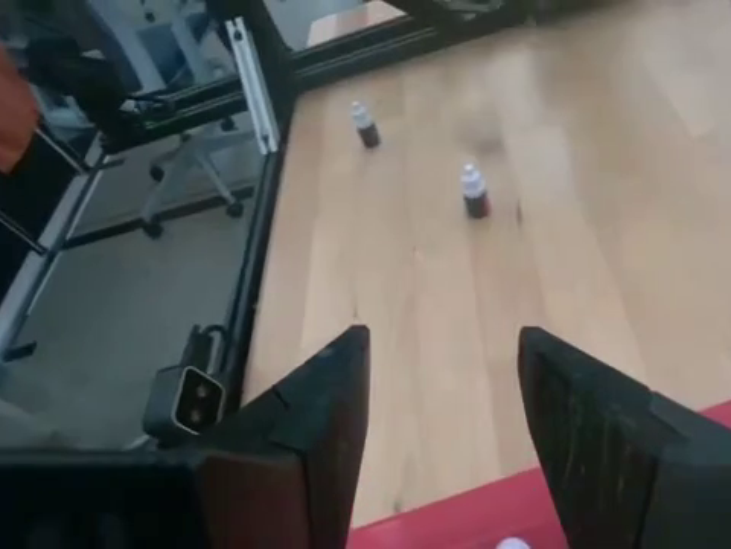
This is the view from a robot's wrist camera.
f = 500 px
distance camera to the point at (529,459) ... 11.0 inches
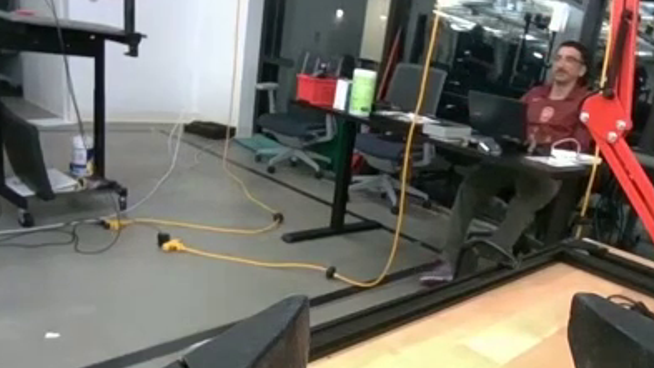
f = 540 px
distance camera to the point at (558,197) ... 80.2 inches
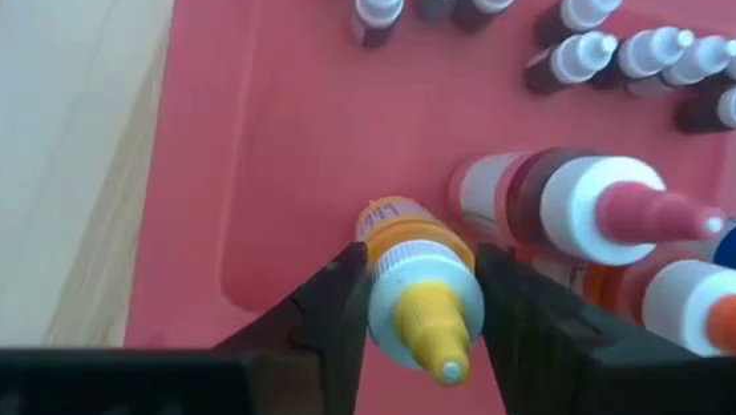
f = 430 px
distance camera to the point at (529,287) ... 3.1 inches
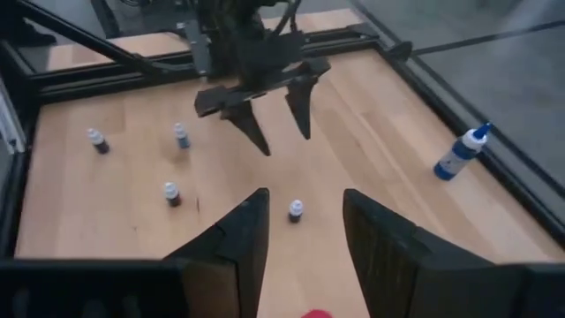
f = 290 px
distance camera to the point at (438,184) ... 18.5 inches
